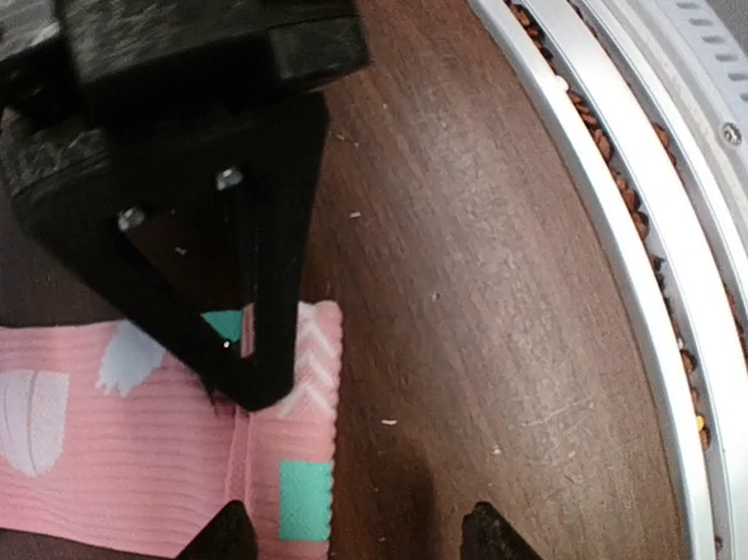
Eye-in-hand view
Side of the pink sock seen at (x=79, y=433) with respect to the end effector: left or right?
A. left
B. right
A

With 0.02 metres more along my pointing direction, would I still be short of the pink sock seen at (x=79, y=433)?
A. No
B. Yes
B

